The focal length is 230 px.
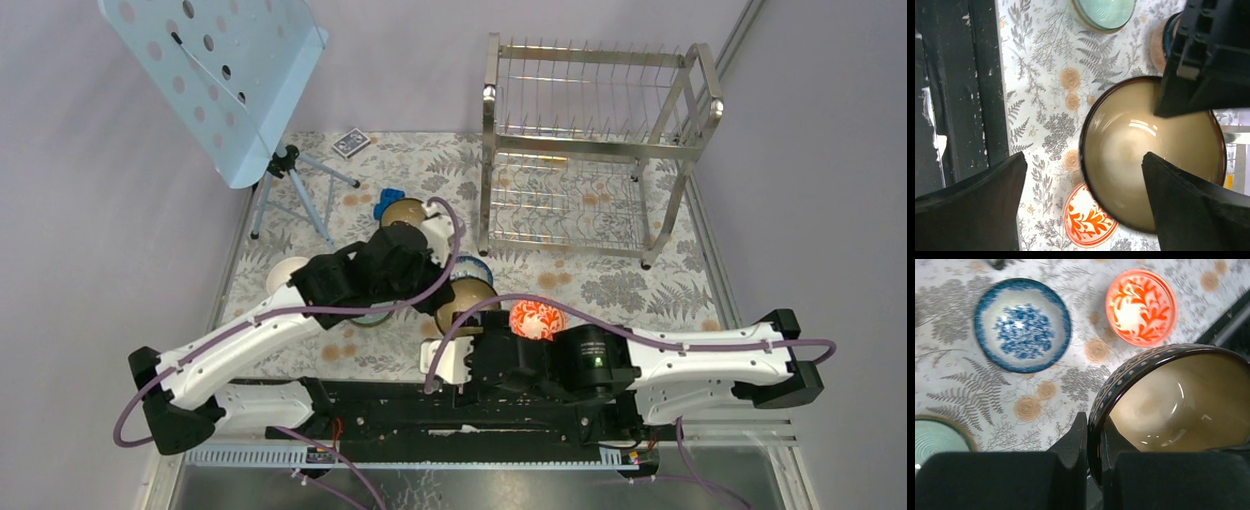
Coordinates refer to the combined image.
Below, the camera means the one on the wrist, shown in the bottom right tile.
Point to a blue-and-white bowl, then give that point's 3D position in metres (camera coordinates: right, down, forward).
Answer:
(1022,324), at (-0.086, -0.087, 0.334)

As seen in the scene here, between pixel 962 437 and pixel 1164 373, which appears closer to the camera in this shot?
pixel 1164 373

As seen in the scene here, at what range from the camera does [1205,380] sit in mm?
150

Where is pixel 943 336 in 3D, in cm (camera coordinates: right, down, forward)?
(-20.1, -6.9, 34.2)

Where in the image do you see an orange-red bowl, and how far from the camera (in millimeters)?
(1140, 307), 373 millimeters

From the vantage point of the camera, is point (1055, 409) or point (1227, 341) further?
point (1227, 341)

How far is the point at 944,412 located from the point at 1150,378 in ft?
1.025

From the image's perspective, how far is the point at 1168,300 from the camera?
1.130ft

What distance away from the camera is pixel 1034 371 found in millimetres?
293

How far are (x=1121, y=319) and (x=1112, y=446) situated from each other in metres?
0.319

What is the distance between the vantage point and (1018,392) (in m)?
0.359

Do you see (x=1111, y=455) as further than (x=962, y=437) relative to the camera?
No

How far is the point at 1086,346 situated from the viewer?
14.77 inches

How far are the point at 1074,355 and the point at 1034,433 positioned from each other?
0.465 ft

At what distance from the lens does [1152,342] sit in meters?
0.348

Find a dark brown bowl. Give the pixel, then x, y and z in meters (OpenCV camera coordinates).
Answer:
(1186, 400), at (0.078, 0.012, 0.163)

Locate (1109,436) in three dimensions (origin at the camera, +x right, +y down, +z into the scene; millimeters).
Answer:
(12, 23, 99)

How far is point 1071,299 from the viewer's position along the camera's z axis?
0.371 metres

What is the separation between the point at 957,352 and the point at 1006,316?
9.5 cm

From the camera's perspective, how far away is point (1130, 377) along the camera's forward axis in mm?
108
